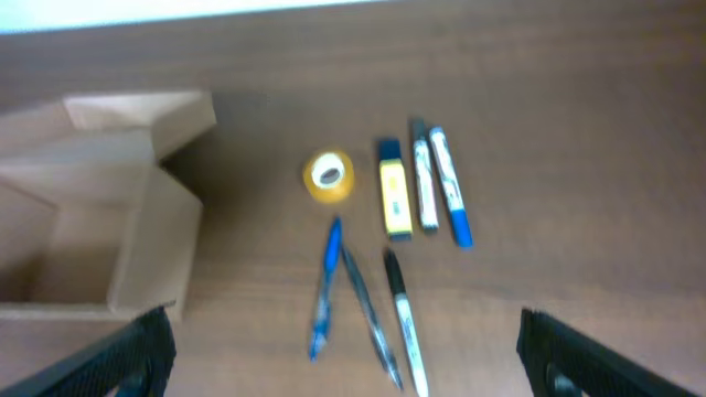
Is the yellow tape roll @ column 329, row 178 less broad than 3 centimetres? Return a boolean.
False
With the yellow tape roll @ column 329, row 178 as the fixed target, is the black pen @ column 393, row 270 moved down or up in the image?
Up.
When the black pen @ column 393, row 270 is moved to the blue pen @ column 320, row 334, is the motion up or down in the image?
Down.
